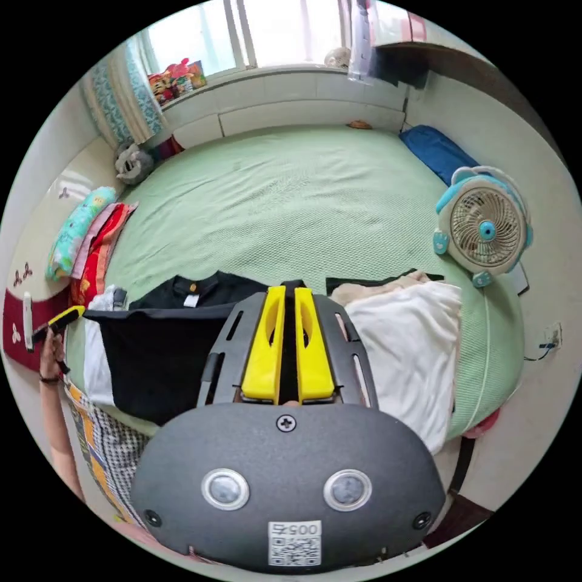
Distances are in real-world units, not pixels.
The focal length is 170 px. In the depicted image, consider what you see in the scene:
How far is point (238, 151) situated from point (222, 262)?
0.752 meters

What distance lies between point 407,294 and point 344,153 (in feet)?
2.419

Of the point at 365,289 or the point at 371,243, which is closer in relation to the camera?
the point at 365,289

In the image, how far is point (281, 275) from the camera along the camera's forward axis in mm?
387

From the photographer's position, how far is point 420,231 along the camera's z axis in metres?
0.404

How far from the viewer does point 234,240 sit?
44.0 cm

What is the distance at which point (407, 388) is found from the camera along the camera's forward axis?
20.1 cm

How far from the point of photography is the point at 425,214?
42.9 cm

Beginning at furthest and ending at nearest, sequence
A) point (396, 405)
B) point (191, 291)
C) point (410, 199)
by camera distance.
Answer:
point (410, 199), point (191, 291), point (396, 405)

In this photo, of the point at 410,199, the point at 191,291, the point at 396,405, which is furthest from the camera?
the point at 410,199

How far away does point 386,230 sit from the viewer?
41.0 centimetres

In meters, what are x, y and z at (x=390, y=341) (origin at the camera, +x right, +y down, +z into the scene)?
(0.142, 0.068, 0.218)

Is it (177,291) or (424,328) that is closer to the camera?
(424,328)

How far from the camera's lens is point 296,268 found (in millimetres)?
391

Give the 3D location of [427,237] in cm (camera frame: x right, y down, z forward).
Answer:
(40.3, -16.9, 39.4)

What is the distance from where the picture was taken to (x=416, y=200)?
0.453m

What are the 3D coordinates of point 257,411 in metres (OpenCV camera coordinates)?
(-0.012, 0.039, 0.048)

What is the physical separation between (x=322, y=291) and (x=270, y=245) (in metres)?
0.178

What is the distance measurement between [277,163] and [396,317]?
2.427ft

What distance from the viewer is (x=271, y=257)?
0.407 m

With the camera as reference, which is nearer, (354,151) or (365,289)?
(365,289)

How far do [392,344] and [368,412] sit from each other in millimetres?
210

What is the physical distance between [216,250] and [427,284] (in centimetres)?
49.7
